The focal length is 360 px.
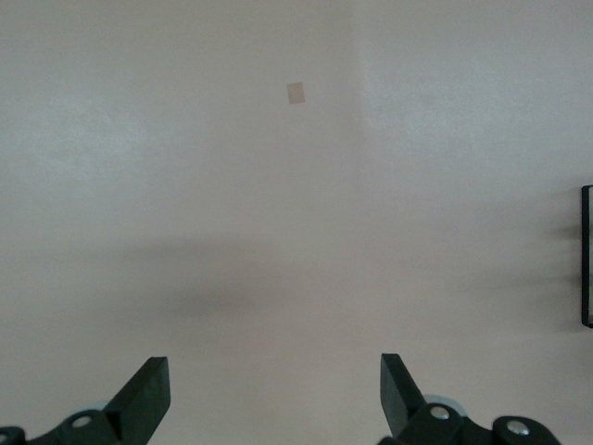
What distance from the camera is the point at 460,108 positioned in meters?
0.530

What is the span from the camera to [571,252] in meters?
0.555

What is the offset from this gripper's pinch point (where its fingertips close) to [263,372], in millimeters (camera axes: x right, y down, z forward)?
(-50, 184, 441)

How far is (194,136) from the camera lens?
0.551m

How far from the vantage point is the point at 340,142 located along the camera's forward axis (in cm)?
54.4

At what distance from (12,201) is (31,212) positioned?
0.035 meters

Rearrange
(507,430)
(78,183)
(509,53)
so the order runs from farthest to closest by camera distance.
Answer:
(78,183) > (509,53) > (507,430)

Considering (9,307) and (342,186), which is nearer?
(342,186)

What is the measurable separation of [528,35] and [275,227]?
0.462 metres

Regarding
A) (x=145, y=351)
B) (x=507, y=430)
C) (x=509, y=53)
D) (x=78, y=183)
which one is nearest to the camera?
(x=507, y=430)

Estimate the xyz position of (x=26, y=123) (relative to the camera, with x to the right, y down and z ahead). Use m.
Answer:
(-0.427, -0.161, 0.557)

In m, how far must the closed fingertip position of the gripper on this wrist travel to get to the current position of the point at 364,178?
0.425

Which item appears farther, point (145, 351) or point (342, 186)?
point (145, 351)

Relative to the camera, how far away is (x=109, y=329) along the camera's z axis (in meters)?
0.604

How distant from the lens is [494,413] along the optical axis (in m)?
0.600

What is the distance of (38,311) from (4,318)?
0.203 feet

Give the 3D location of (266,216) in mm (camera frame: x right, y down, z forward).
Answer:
(-52, -16, 566)

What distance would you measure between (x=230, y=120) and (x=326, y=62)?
167 millimetres

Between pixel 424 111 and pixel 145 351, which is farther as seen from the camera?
pixel 145 351

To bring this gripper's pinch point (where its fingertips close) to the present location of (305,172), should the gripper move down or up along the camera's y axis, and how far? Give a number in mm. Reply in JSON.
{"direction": "up", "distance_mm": 145}

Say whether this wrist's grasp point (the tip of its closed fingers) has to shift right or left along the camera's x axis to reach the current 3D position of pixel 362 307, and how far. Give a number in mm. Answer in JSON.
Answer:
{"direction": "right", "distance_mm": 113}

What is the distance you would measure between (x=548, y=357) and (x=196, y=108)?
68.8 cm

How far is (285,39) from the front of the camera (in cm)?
52.5

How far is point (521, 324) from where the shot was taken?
0.575m

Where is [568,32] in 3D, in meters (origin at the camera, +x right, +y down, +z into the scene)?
(0.383, -0.276, 0.509)

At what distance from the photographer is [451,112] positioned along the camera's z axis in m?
0.531

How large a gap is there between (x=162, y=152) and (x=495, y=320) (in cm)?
59.3
